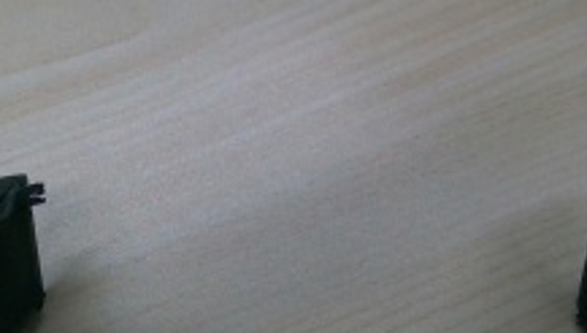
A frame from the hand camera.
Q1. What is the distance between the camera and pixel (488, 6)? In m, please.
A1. 0.13 meters.

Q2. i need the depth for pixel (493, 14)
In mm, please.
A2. 129 millimeters.

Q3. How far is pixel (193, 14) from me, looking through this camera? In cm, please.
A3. 12 centimeters.

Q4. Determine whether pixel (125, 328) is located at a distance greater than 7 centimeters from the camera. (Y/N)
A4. Y.

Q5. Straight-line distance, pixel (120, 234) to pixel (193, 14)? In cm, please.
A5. 5 centimeters.

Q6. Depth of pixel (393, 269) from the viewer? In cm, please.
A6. 10 centimeters.

